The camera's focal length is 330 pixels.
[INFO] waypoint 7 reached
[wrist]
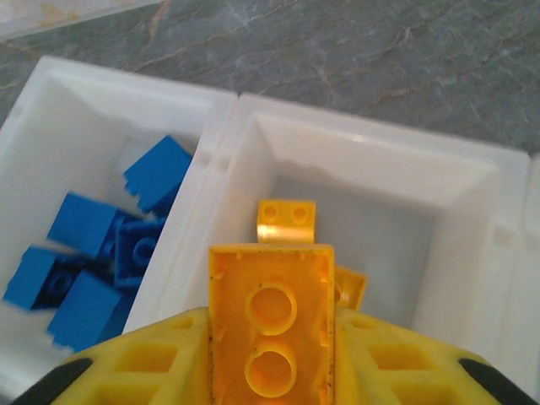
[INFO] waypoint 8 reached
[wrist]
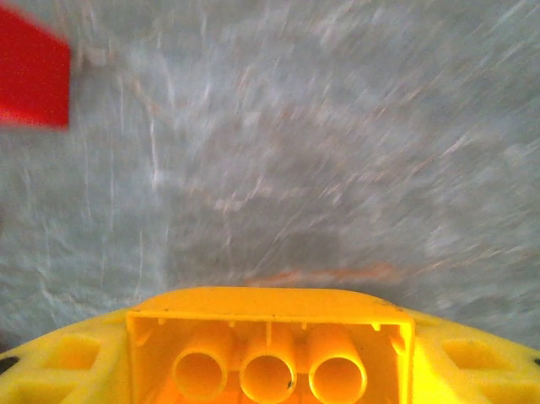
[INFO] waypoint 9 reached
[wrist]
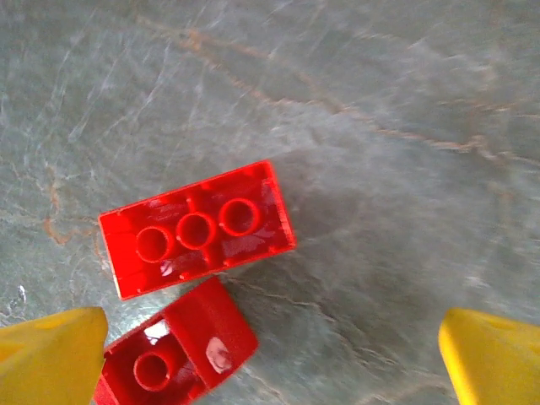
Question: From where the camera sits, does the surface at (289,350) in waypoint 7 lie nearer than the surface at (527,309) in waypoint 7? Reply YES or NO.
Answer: YES

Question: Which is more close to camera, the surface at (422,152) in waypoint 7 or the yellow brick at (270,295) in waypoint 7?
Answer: For the surface at (422,152) in waypoint 7 versus the yellow brick at (270,295) in waypoint 7, closer to the camera is the yellow brick at (270,295) in waypoint 7.

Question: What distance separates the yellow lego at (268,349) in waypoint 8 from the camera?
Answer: In camera coordinates, the yellow lego at (268,349) in waypoint 8 has a depth of 6.9 cm.

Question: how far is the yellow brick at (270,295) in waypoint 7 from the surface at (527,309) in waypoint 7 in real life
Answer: As the crow flies, the surface at (527,309) in waypoint 7 to the yellow brick at (270,295) in waypoint 7 is 9.0 cm.

